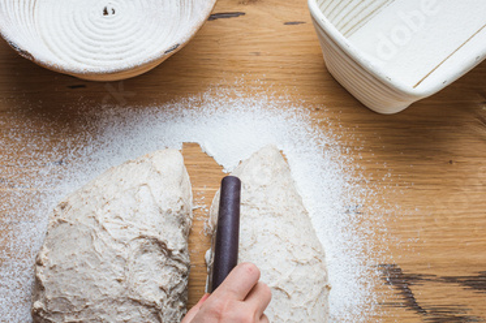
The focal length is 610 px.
Question: From the camera's point of view, which is nearer: pixel [457, 265] or the whole grain dough at pixel [119, 272]?
Answer: Pixel [457, 265] and the whole grain dough at pixel [119, 272] differ in depth, and the closer of them is the whole grain dough at pixel [119, 272].

Question: How far from the camera would you say the dough scraper at pixel [226, 231] is? Answer in m.
Answer: The estimated depth of the dough scraper at pixel [226, 231] from the camera is 0.537 metres.

Question: Along the viewing direction, how far away is pixel [203, 321]? Answer in m.
Answer: Pixel [203, 321] appears at a camera distance of 0.483 metres.

Question: So is pixel [94, 278] further from the camera than 1 metre, would you say? (Y/N)
Answer: N.

